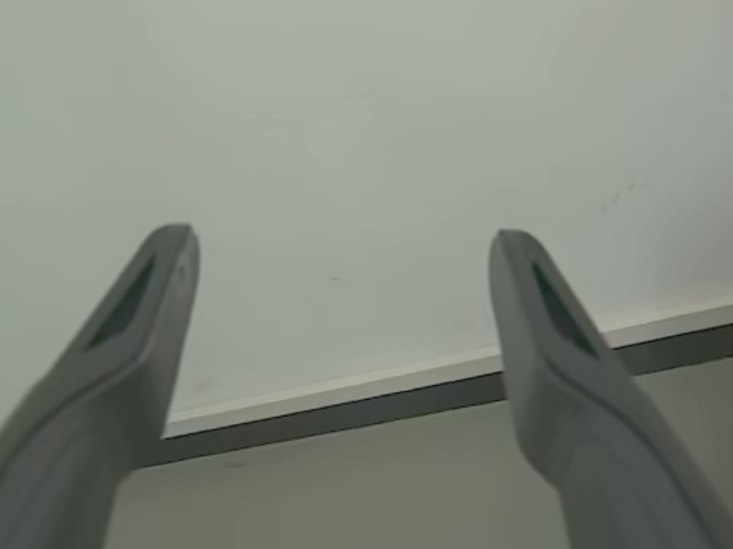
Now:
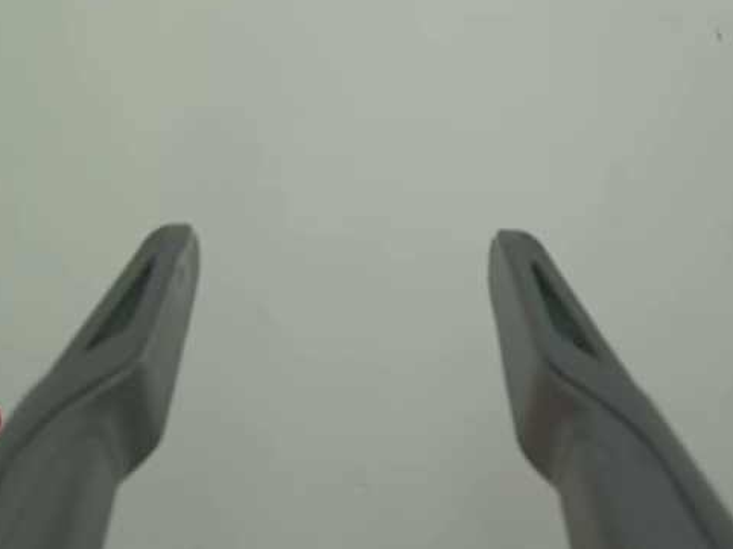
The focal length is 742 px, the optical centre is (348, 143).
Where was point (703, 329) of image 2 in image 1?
[613, 44]
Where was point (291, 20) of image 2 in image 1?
out of view
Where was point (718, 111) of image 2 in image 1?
out of view
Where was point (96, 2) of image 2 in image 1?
out of view
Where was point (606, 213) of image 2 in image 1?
out of view
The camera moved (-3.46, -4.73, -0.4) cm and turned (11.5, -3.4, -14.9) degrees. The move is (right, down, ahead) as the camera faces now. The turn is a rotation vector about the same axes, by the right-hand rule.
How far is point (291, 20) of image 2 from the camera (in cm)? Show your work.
Match in image 1: out of view, so can't triangulate
Depth ~ 59.9 cm
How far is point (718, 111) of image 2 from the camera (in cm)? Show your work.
Match in image 1: out of view, so can't triangulate
Depth ~ 53.8 cm
